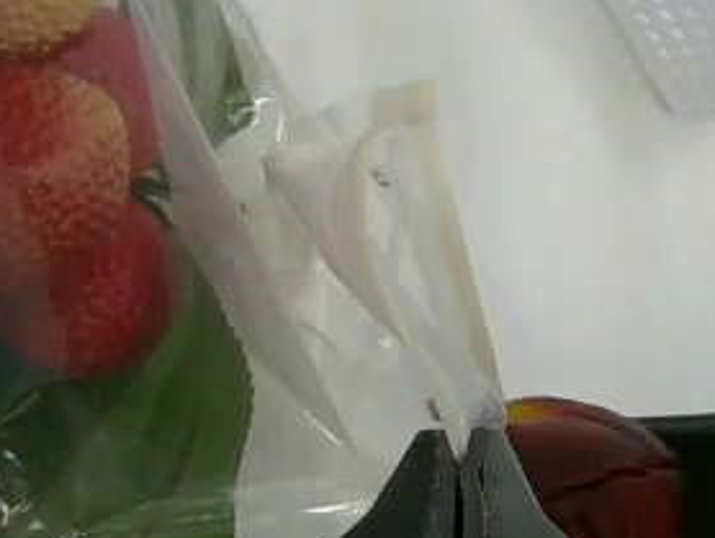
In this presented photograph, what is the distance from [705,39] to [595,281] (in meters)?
0.111

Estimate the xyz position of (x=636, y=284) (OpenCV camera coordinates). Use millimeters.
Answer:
(126, 7, 445)

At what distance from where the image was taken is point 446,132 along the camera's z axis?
1.197 ft

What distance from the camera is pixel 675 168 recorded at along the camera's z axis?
47.8cm

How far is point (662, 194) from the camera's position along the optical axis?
0.468m

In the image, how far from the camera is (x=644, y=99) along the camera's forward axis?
46.4cm

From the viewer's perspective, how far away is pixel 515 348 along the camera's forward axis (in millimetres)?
381

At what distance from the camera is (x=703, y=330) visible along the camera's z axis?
19.03 inches

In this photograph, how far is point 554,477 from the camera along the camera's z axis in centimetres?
16.8

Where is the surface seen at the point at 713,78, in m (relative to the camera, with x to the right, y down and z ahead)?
(0.156, -0.083, 0.431)

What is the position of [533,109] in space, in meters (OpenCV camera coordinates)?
(0.071, -0.064, 0.404)

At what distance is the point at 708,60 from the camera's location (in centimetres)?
42.4

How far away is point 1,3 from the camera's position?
16.7 cm
